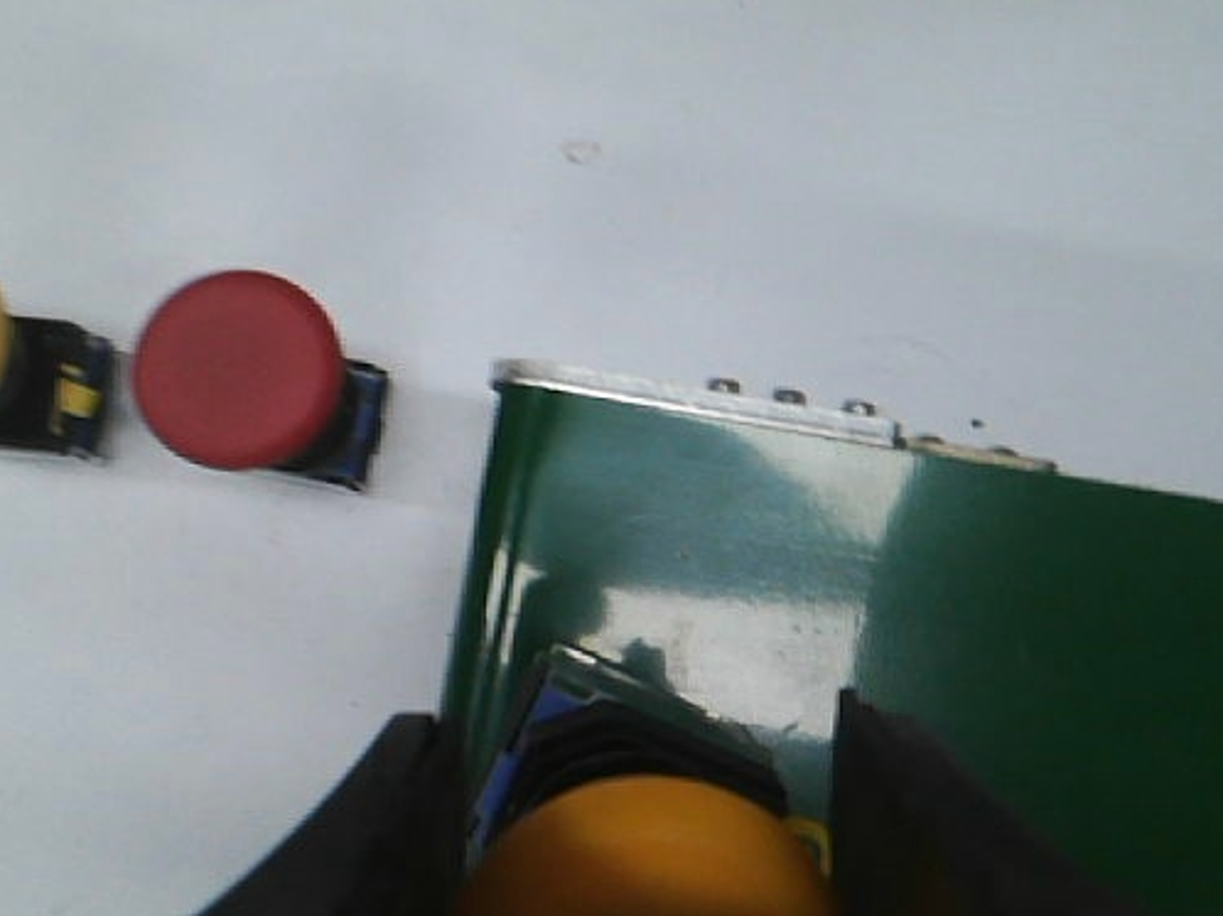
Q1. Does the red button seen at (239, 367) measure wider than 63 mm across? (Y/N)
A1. N.

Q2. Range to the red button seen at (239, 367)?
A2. 225 mm.

